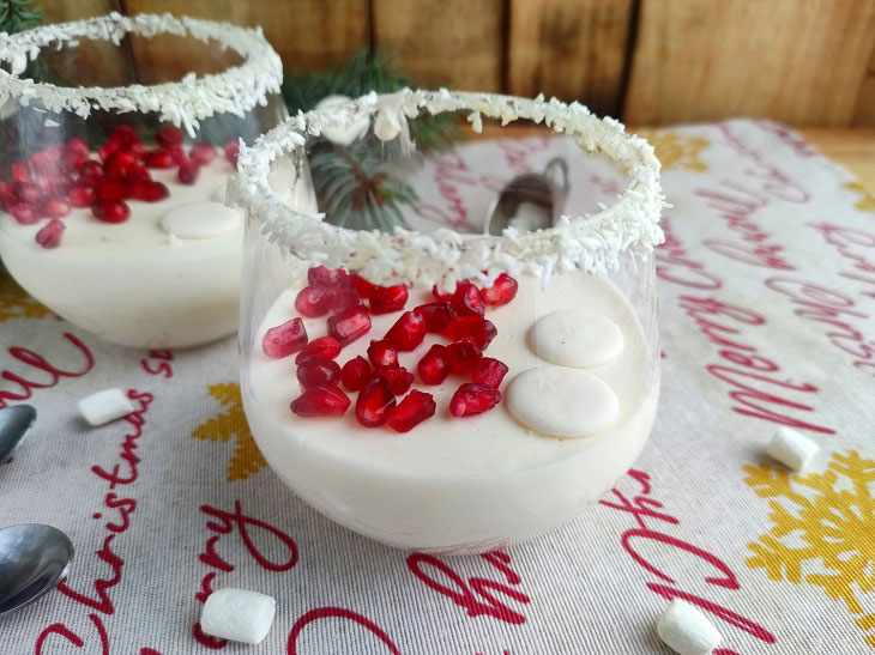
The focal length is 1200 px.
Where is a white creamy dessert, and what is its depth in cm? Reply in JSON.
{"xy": [450, 449], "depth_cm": 22.9}
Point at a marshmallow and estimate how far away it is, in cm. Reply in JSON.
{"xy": [237, 616], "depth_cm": 23.5}
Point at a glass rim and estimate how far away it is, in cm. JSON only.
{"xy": [447, 243], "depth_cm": 21.5}
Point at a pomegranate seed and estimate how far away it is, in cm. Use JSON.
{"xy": [321, 402], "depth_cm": 23.6}
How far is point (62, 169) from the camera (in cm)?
30.0
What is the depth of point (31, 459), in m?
0.280
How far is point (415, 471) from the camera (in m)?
0.226
